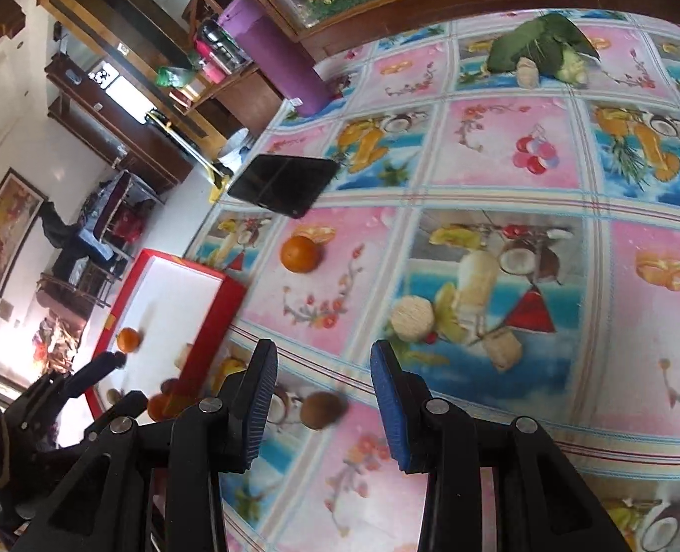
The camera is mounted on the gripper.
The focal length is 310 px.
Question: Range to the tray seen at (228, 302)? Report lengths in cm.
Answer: 27.7 cm

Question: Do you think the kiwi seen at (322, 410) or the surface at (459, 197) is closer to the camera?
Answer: the kiwi seen at (322, 410)

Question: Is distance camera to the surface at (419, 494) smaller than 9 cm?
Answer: no

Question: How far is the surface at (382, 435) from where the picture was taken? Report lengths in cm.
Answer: 16.3 cm

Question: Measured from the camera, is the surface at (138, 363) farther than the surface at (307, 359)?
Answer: yes

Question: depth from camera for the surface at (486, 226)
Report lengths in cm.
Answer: 19.1 cm

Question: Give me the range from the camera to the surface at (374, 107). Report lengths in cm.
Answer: 34.2 cm

